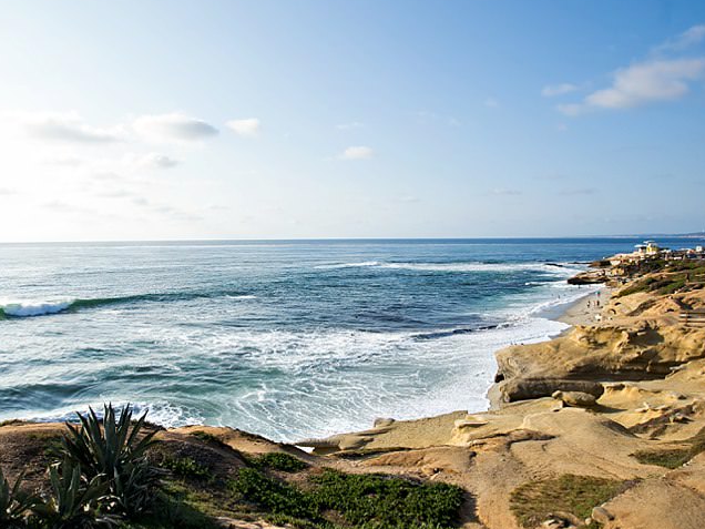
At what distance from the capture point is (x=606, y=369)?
1830 cm

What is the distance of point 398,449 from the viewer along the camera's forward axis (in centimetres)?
1223

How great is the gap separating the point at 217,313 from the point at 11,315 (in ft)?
49.4

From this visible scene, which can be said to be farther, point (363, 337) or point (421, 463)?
point (363, 337)

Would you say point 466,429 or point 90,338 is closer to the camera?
point 466,429

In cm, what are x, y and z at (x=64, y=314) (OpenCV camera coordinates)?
(-2114, 370, 3480)

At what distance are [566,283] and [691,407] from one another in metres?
49.4

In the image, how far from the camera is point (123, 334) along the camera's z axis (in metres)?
27.8

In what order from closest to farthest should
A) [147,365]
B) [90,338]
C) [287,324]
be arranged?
[147,365] → [90,338] → [287,324]

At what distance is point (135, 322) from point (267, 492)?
88.8ft

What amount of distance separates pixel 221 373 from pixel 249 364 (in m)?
1.71

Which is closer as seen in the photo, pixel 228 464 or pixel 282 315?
pixel 228 464

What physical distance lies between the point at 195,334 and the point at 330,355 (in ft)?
29.7

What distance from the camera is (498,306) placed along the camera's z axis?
40.1 m

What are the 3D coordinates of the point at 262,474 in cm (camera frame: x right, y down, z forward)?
(-163, 376, 866)

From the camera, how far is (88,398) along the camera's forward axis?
56.9ft

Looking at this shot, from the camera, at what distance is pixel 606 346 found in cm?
1906

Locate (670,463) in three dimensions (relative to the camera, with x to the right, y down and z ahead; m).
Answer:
(5.58, 3.53, 9.17)

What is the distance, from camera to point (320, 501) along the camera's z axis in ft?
25.8

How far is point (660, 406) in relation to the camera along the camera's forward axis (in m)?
13.2

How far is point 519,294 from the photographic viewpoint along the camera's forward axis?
48.4 meters

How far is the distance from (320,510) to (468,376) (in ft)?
44.9

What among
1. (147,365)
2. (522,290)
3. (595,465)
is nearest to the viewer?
(595,465)
